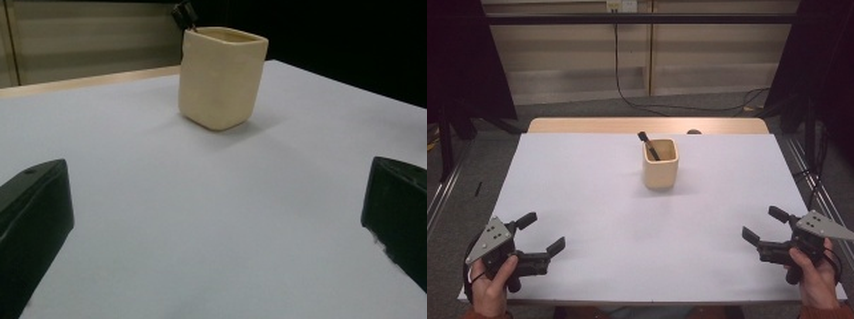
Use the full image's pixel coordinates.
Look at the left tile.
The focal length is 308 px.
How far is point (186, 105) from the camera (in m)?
0.395
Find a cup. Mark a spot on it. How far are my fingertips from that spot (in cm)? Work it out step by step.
Where the fingertips would meet: at (213, 170), depth ≈ 11.4 cm
Cup: at (221, 76), depth ≈ 34.5 cm
Forward = object depth - fingertip depth = 34.5 - 11.4 = 23.1 cm
Right of the fingertips ≈ 2.9 cm
Down from the fingertips ≈ -9.0 cm
Total distance = √(forward² + right² + down²) = √(23.1² + 2.9² + (-9.0)²) = 25.0 cm
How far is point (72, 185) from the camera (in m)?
0.268
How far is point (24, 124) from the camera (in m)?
0.351
